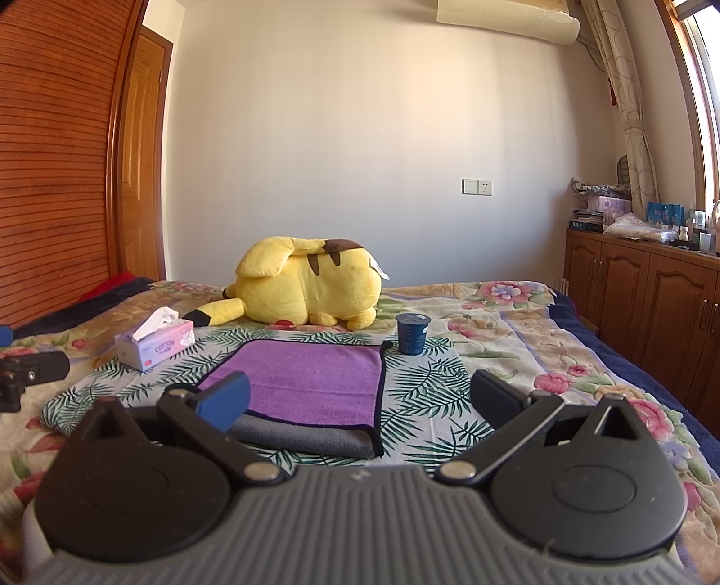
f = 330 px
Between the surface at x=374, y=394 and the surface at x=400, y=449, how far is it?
125 mm

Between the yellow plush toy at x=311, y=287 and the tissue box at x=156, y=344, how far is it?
408 mm

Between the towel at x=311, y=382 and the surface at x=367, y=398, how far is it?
98 mm

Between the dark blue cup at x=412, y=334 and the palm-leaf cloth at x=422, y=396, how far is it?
158 mm

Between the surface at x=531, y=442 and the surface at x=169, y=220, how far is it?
2290 mm

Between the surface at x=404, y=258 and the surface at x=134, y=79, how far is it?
1980 mm

